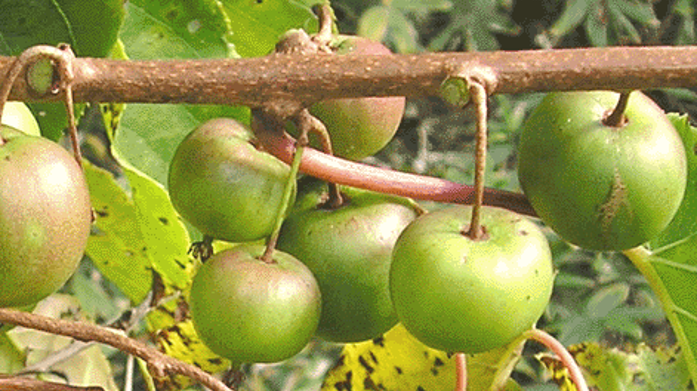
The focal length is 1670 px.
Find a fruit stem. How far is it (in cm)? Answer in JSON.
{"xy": [478, 157], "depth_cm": 24.4}
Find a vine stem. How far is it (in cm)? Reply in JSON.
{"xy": [384, 178], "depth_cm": 26.8}
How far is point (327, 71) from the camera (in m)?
0.246
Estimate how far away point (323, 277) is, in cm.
27.4
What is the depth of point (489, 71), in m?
0.242
